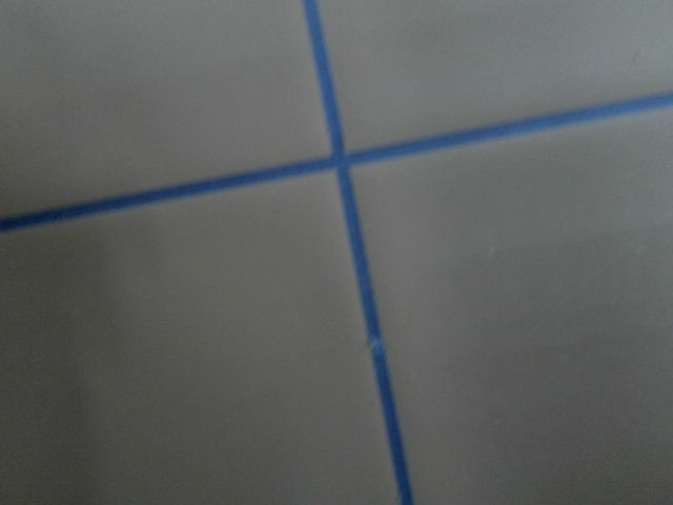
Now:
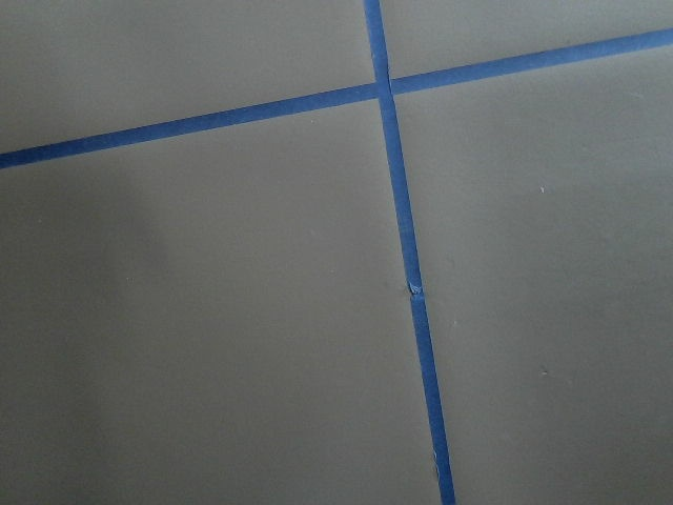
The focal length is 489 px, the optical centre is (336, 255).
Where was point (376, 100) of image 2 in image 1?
[334, 172]
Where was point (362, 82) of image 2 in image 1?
[320, 156]
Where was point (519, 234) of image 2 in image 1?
[470, 291]
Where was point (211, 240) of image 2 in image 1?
[187, 301]
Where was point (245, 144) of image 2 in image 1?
[215, 214]
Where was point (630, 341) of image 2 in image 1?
[577, 389]
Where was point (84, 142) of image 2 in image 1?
[69, 214]
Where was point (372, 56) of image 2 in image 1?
[329, 132]
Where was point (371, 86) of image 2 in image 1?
[328, 159]
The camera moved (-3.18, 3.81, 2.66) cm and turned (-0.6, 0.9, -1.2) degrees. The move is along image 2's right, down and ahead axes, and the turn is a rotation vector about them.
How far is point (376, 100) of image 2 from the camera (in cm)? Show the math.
In image 1: (334, 172)
Lens distortion: small
Without the rotation = (334, 172) rotated by (0.6, -0.9, 1.2) degrees = (328, 167)
Parallax in y = 167 - 100 = 67 px
Pixels from centre = 167 - 255 = -88 px
Depth = (focal length * move down - pixels from centre * move ahead) / parallax = (489 * 3.81 - (-88) * 2.66) / 67 = (1863.09 - (-234.08)) / 67 = 2097.17 / 67 = 31.3 cm
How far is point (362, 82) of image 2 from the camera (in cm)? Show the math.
In image 1: (320, 156)
Lens distortion: small
Without the rotation = (320, 156) rotated by (0.6, -0.9, 1.2) degrees = (314, 150)
Parallax in y = 150 - 82 = 68 px
Pixels from centre = 150 - 255 = -105 px
Depth = (focal length * move down - pixels from centre * move ahead) / parallax = (489 * 3.81 - (-105) * 2.66) / 68 = (1863.09 - (-279.3)) / 68 = 2142.39 / 68 = 31.5 cm
